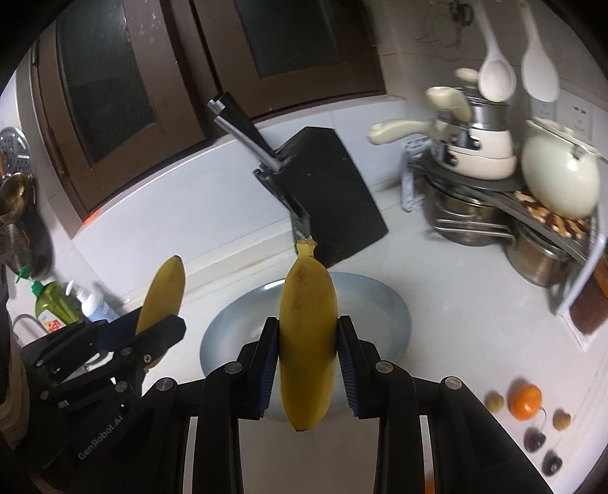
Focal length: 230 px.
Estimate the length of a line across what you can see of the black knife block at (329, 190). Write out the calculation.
Actual size ≈ 12.4 cm
Endpoints: (291, 214), (359, 173)
Size in the image = sqrt((359 - 291)^2 + (214 - 173)^2) = 79 px
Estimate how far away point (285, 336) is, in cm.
10.9
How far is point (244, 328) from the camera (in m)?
0.360
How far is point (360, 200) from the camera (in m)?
0.368
